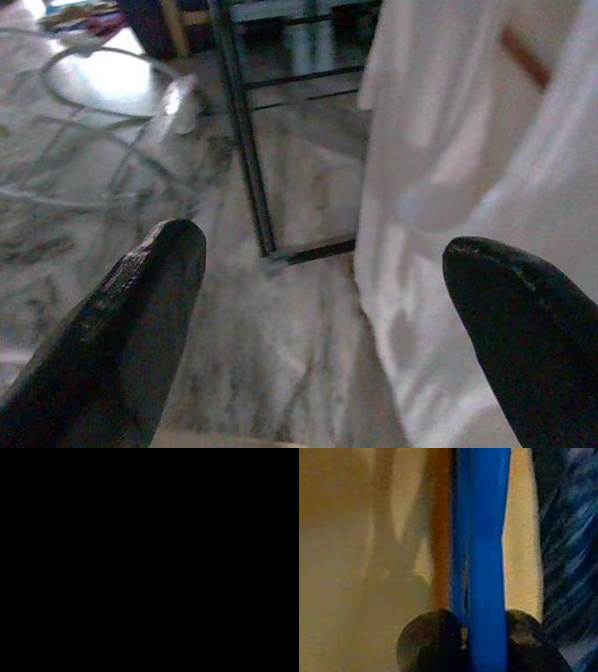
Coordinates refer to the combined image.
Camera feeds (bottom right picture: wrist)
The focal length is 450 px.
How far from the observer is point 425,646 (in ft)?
0.259

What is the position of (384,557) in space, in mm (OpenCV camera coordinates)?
(-22, 0, 153)

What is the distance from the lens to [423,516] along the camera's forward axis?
14.6 cm

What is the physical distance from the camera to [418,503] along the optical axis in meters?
0.145

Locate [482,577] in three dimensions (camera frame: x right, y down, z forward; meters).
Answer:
(0.006, 0.003, 0.078)

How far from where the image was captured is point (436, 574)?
0.148 m

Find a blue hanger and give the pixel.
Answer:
[483,516]

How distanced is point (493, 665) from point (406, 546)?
0.275 feet

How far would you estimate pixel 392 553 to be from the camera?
15.2 centimetres

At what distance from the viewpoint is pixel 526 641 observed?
0.077 m

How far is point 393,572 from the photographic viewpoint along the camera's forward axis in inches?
6.01

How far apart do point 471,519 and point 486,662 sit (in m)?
0.025

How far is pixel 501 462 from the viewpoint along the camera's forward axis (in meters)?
0.080
